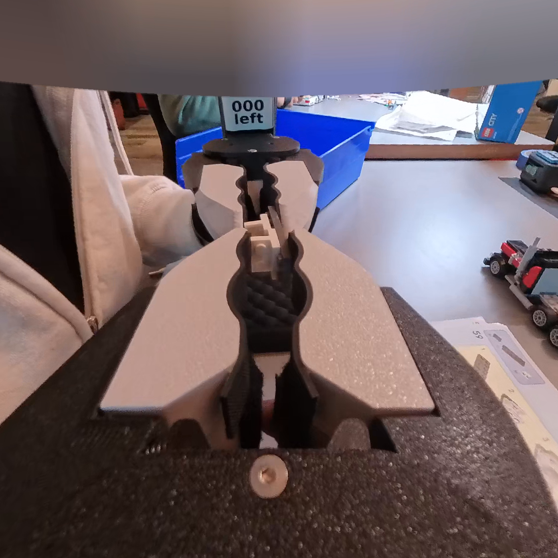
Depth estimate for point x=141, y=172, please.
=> Roughly 256.8 cm
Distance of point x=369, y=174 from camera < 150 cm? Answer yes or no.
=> Yes
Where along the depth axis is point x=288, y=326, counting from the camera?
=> Roughly 28.9 cm
